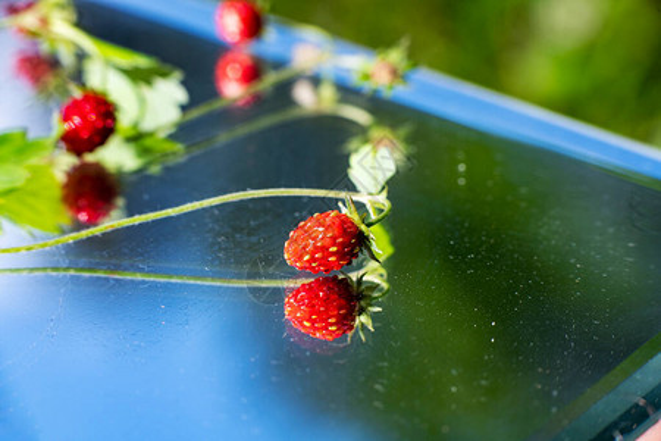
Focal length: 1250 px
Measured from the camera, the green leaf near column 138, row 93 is 26 cm away.
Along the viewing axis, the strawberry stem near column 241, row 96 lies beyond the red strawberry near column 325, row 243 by 8 cm.
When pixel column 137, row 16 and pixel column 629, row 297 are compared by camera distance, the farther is pixel column 137, row 16.
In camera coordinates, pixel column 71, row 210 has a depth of 23 cm.
